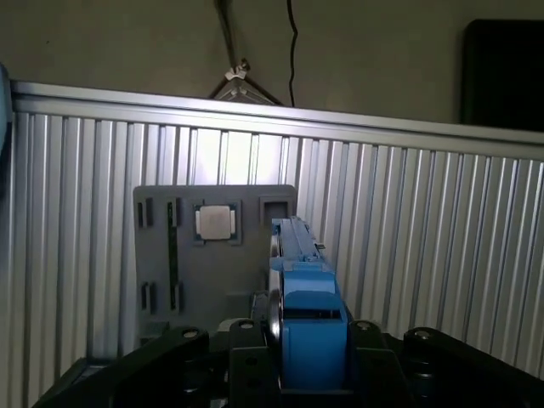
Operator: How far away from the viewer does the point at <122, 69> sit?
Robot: 46 inches
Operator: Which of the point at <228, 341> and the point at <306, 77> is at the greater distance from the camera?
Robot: the point at <306, 77>
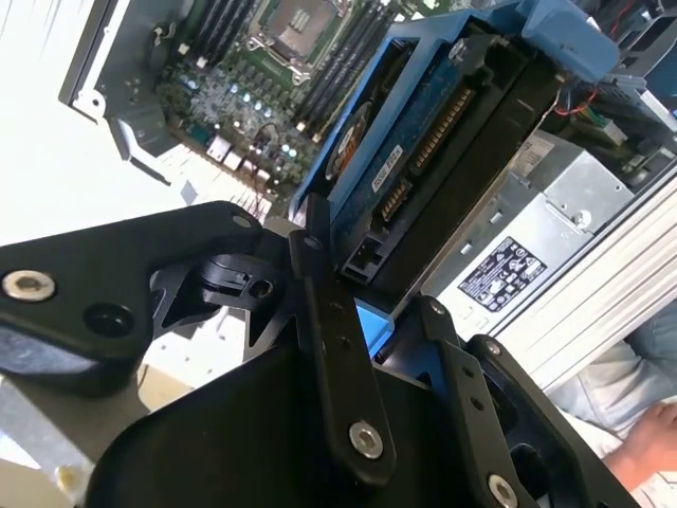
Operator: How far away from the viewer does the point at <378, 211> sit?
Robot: 4 inches
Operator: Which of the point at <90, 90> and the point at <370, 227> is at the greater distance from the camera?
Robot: the point at <90, 90>
